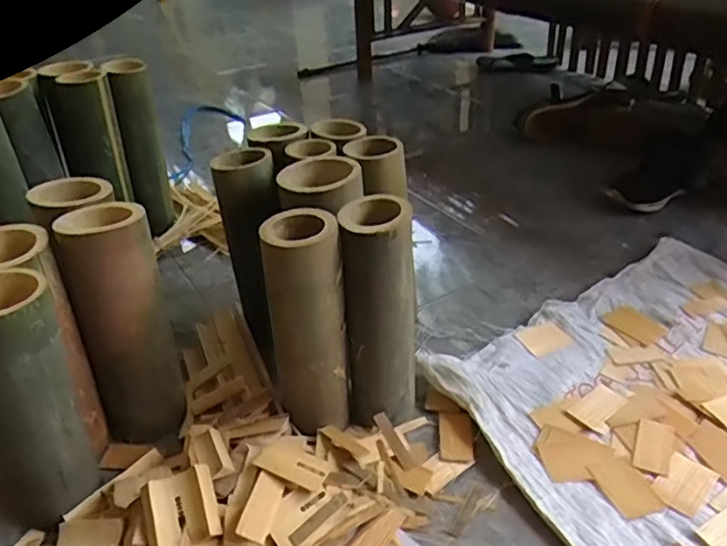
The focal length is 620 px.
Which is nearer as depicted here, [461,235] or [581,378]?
[581,378]

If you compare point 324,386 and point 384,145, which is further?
point 384,145

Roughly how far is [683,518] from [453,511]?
0.237 metres

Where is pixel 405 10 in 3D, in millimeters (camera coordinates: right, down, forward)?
(143, -904, 2124)

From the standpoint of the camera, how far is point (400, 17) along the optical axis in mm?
2160

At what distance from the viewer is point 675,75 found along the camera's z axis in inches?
70.02

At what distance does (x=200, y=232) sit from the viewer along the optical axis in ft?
3.830

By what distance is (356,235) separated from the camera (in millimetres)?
625

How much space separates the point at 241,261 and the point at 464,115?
73.07 inches

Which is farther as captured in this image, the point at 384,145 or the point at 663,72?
the point at 663,72

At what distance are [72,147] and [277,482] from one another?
0.710 metres

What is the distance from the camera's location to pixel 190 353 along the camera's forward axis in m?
0.895

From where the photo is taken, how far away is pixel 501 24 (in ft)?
8.165

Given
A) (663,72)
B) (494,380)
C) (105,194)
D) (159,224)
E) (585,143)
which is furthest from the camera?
(663,72)

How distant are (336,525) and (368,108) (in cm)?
185.3

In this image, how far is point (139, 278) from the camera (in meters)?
0.663

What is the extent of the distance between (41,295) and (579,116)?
3.798 feet

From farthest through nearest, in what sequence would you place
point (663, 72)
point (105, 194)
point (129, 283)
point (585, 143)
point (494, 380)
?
point (663, 72) → point (585, 143) → point (494, 380) → point (105, 194) → point (129, 283)

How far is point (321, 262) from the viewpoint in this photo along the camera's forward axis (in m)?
0.614

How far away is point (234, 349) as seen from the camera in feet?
2.850

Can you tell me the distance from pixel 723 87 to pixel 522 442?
4.762 feet

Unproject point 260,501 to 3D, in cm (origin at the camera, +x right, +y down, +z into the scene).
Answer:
(-10.2, 22.8, 61.3)

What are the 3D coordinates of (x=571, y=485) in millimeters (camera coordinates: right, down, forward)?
(229, 233, 677)
